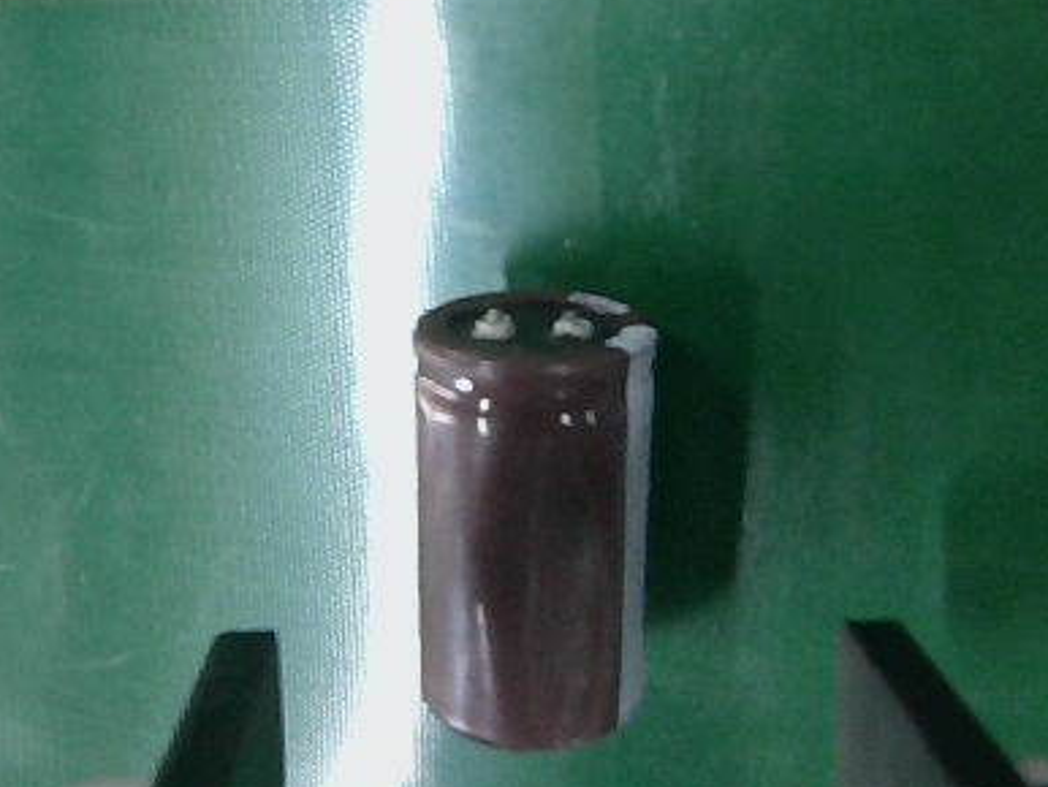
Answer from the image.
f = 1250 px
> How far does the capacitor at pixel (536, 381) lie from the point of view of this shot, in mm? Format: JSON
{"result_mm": 148}
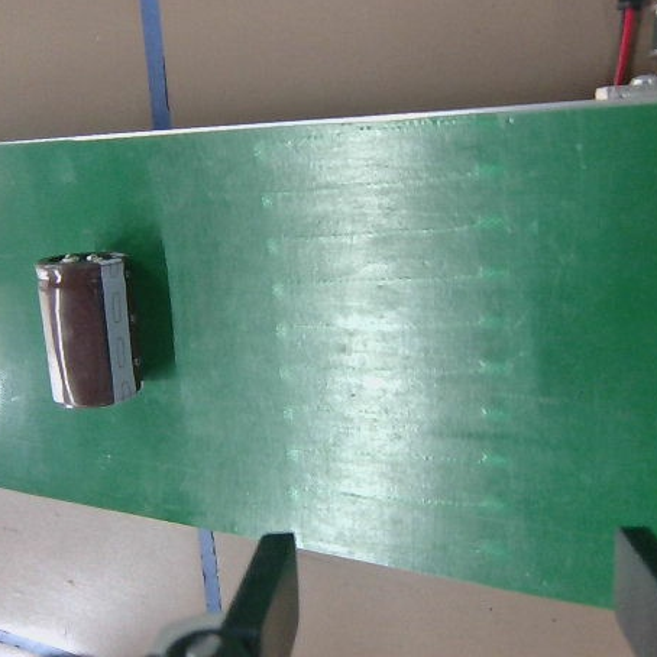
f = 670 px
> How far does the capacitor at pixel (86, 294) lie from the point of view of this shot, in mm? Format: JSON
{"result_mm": 235}
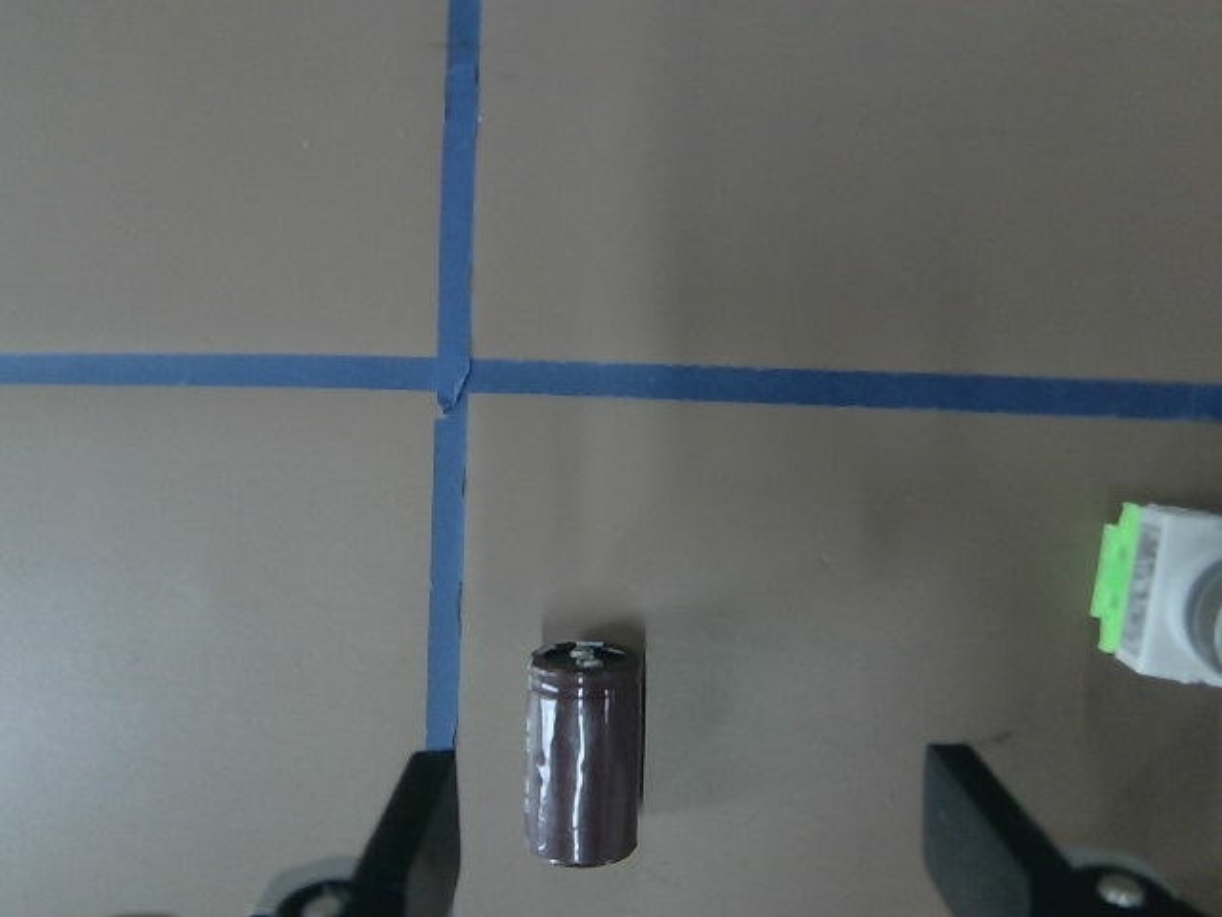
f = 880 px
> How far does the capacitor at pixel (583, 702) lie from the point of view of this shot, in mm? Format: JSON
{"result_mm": 225}
